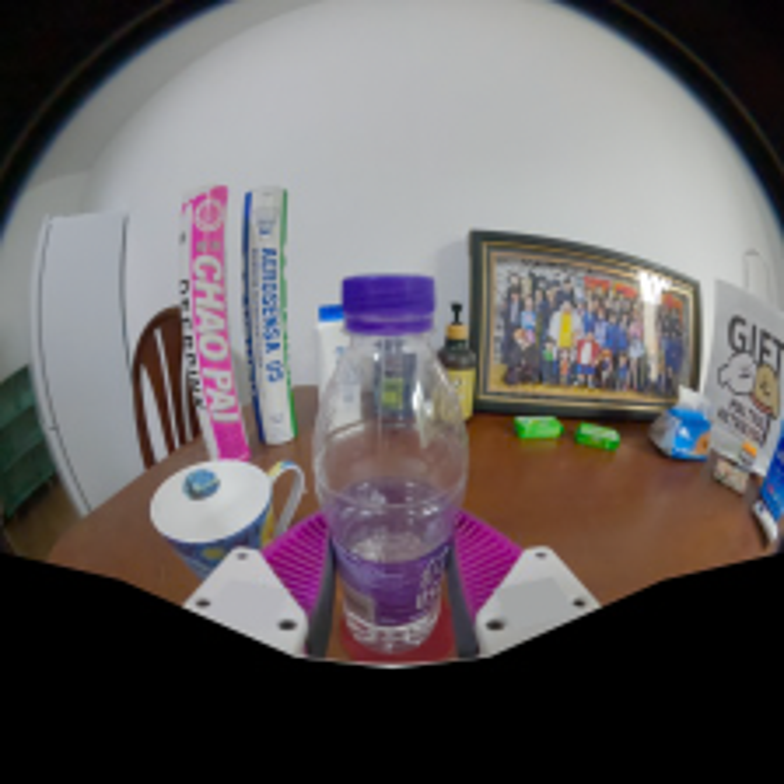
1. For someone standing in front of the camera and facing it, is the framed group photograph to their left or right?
Left.
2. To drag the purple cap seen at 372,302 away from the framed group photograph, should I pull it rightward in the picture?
No.
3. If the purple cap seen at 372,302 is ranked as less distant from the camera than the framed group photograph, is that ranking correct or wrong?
Correct.
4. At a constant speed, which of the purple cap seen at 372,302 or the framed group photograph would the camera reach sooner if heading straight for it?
The purple cap.
